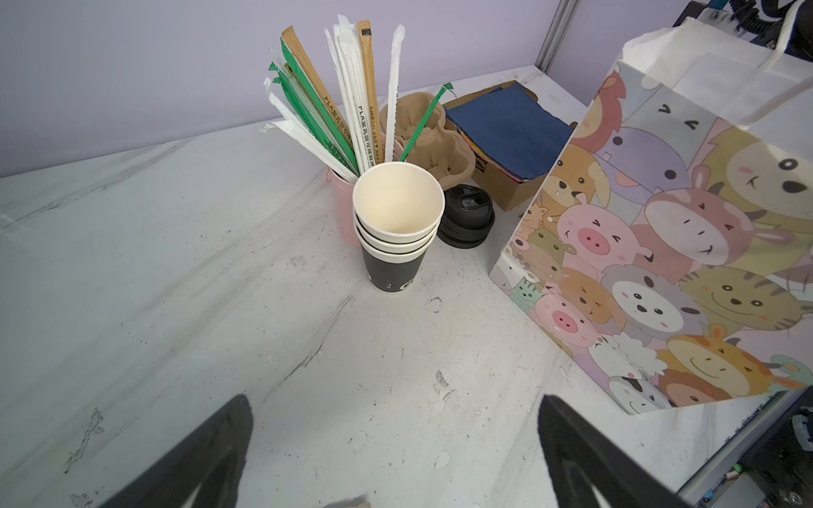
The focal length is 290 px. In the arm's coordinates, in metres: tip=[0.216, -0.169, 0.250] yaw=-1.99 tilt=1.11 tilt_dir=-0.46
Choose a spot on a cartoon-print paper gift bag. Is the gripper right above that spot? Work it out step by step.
Cartoon-print paper gift bag: pixel (656, 261)
Going straight down, the gripper lands at: (383, 454)
Gap right in the image ≈ 0.199 m
Gap up in the image ≈ 0.105 m
Image right, in the arm's axes = (cos(yaw), sin(yaw)) = (cos(-1.99), sin(-1.99)) = (-0.407, -0.913)
Image up, in the arm's axes = (-sin(yaw), cos(yaw)) = (0.913, -0.407)
Move = gap right · image right + gap up · image up = 0.199 · (-0.407, -0.913) + 0.105 · (0.913, -0.407) = (0.015, -0.224) m
Goal = tip + move = (0.216, -0.169) + (0.015, -0.224) = (0.231, -0.393) m
Distance to move = √(0.015² + (-0.224)²) = 0.225 m
Lined up (within 0.02 m)? 0.225 ≥ 0.02, so no
